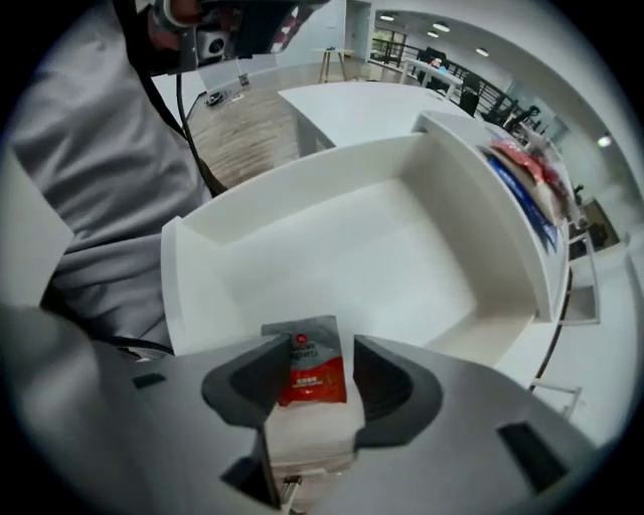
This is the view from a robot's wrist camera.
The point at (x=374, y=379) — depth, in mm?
67 millimeters
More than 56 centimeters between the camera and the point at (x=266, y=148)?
Yes
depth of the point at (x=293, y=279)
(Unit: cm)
13.4 centimeters
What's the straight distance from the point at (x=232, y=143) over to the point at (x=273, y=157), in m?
0.639 meters
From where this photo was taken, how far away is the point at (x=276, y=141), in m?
1.216 meters
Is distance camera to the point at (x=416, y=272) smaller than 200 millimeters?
Yes
